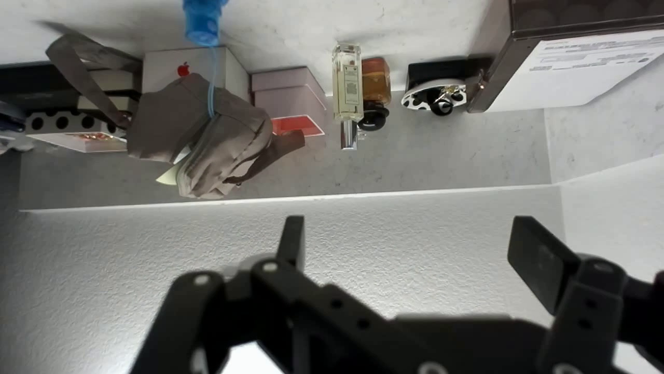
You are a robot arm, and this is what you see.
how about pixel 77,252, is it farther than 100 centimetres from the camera No
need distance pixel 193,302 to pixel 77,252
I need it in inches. 26.0 inches
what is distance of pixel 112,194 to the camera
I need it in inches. 24.0 inches
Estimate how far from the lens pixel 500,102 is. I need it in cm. 41.5 centimetres
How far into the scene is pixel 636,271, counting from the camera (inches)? 15.7 inches
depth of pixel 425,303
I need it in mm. 556 millimetres
